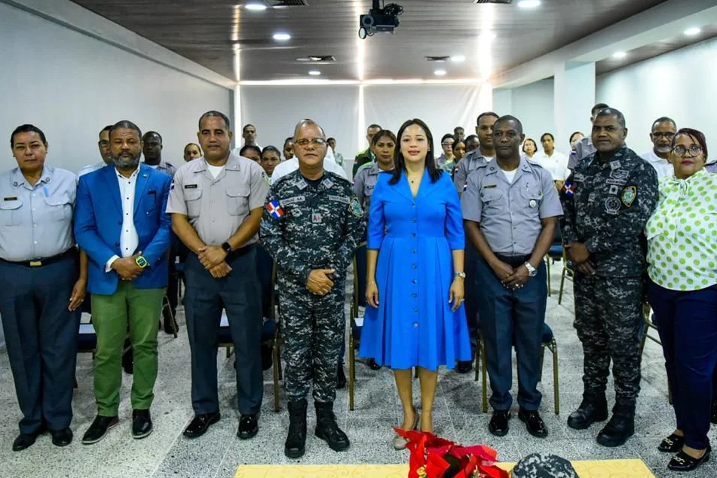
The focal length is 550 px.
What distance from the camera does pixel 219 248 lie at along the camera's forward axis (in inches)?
113

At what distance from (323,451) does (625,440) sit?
1594 mm

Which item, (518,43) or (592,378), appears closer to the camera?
(592,378)

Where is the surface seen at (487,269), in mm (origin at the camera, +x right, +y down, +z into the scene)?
(700, 164, 3006)

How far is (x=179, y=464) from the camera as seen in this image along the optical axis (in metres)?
2.78

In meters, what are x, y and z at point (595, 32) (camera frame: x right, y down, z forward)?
(3.42, -2.99, 8.02)

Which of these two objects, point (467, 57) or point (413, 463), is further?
point (467, 57)

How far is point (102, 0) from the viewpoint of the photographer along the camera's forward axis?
18.4 ft

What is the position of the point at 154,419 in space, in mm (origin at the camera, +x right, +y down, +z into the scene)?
(-1218, 1078, 3284)

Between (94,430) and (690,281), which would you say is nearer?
(690,281)

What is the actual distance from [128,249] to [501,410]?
87.7 inches

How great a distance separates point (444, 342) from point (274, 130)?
11.0 meters

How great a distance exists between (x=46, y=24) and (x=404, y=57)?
232 inches

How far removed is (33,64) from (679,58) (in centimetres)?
952

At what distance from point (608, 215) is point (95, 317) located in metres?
2.75

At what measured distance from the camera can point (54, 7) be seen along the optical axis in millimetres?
5259

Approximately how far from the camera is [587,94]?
30.3 feet

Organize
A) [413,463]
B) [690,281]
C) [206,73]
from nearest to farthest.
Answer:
[413,463], [690,281], [206,73]

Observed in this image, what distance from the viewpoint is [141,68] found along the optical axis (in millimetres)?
7536

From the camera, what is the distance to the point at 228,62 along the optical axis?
9.87 m

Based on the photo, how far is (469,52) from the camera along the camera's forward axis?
928cm

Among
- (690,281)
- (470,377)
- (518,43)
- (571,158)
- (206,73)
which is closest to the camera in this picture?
(690,281)

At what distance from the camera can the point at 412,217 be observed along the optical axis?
276cm
